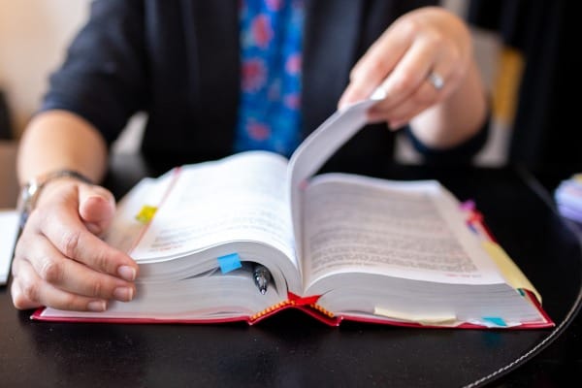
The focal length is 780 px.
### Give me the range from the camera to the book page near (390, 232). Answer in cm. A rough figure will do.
59 cm.

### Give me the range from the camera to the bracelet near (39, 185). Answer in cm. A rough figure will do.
61 cm.

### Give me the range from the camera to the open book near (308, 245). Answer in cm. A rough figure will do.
56 cm.

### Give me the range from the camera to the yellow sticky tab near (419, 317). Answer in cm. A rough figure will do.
51 cm.

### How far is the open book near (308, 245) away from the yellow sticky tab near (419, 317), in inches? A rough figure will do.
4 in.

